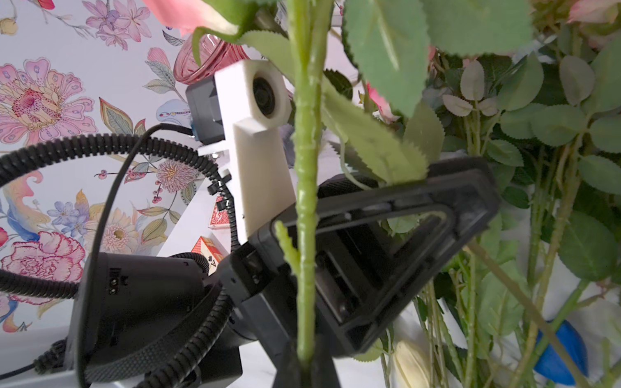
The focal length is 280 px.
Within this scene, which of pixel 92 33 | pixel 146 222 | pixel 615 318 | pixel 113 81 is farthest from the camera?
pixel 146 222

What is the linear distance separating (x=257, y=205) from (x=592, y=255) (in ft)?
0.792

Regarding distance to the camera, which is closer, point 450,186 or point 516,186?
point 450,186

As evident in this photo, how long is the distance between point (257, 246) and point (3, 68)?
56.8 cm

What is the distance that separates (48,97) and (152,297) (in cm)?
51.2

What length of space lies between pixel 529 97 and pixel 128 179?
67.5 cm

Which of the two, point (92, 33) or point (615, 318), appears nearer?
point (615, 318)

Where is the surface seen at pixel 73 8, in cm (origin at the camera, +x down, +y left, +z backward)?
(-27.8, 38.3, -43.6)

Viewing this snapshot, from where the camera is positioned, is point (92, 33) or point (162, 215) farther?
point (162, 215)

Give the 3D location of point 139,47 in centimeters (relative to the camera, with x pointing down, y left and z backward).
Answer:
(-25.5, 32.2, -51.3)

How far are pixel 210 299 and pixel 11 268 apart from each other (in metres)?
0.627

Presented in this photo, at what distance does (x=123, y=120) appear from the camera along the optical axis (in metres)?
0.539

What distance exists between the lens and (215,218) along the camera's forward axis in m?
0.514

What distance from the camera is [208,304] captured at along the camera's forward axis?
6.22 inches

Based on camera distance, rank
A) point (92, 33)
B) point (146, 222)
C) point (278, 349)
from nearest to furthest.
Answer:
point (278, 349), point (92, 33), point (146, 222)

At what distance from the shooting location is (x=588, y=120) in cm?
21.0

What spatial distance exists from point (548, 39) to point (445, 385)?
30.8 cm

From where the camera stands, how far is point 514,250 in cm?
23.3

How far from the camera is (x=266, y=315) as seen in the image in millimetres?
118

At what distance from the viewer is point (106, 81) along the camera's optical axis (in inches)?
19.66

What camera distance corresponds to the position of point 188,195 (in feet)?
2.246

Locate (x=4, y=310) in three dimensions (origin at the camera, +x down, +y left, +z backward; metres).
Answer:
(0.218, 0.612, -0.518)

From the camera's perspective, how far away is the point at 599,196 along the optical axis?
0.715 feet
